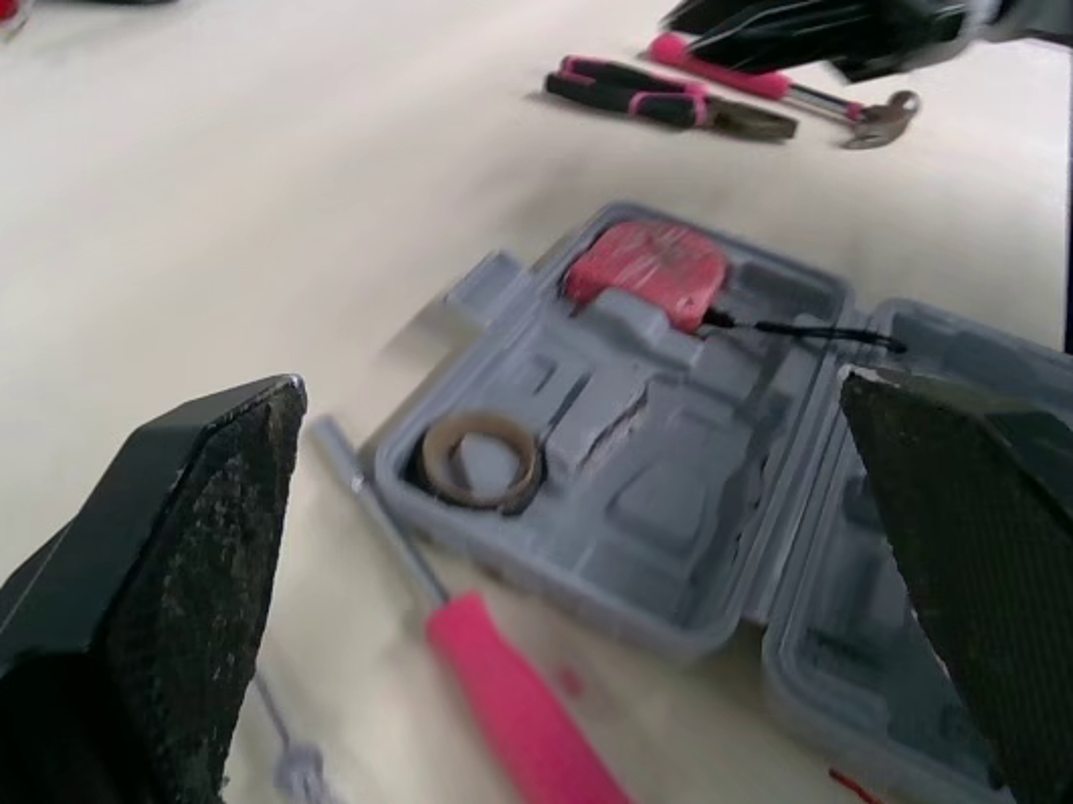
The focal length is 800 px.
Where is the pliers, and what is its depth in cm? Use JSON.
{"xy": [605, 85], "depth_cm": 47.0}
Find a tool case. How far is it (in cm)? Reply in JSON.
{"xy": [704, 506], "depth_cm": 24.8}
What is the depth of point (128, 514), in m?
0.065
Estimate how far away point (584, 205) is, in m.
0.395
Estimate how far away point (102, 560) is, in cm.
6.1
